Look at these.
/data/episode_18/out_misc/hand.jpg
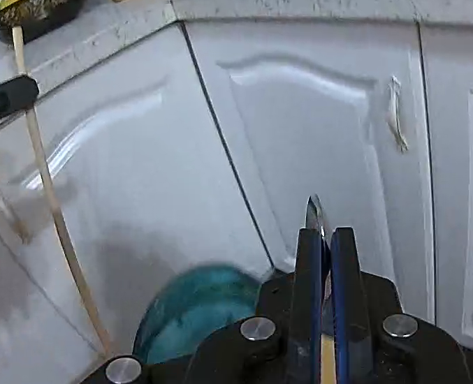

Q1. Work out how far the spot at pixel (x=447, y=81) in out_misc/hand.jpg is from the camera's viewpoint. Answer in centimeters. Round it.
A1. 44 cm

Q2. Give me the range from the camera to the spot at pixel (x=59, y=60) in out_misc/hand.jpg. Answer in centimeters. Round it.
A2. 59 cm

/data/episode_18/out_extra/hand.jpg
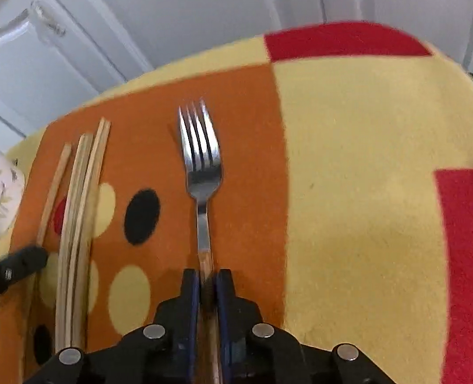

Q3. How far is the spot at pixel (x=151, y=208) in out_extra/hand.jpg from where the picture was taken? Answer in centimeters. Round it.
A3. 16 cm

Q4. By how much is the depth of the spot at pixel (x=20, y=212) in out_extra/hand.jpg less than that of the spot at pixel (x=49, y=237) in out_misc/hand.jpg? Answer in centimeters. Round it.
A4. 47 cm

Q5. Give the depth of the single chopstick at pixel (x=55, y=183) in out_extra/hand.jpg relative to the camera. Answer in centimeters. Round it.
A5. 21 cm

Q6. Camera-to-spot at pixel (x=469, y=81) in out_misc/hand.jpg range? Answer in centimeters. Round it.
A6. 42 cm

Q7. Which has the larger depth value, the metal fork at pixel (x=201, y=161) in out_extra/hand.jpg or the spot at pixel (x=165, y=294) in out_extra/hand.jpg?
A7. the metal fork at pixel (x=201, y=161) in out_extra/hand.jpg

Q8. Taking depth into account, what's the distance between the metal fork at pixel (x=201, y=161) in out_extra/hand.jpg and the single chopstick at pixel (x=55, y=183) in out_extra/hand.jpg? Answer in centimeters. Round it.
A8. 15 cm

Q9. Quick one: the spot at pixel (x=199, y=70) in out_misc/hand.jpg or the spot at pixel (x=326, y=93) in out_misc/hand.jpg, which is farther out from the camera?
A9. the spot at pixel (x=199, y=70) in out_misc/hand.jpg

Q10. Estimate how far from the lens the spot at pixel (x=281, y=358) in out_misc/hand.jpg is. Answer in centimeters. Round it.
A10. 8 cm

